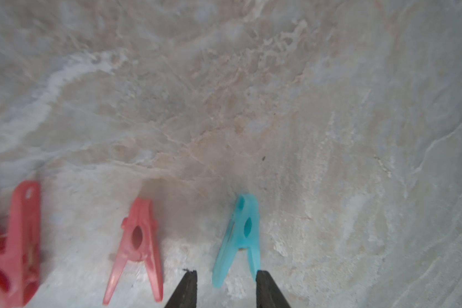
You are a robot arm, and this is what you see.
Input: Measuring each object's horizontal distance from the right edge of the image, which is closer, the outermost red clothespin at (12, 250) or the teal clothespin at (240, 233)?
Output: the teal clothespin
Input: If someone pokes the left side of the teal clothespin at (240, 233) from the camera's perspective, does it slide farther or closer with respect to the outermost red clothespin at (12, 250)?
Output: farther
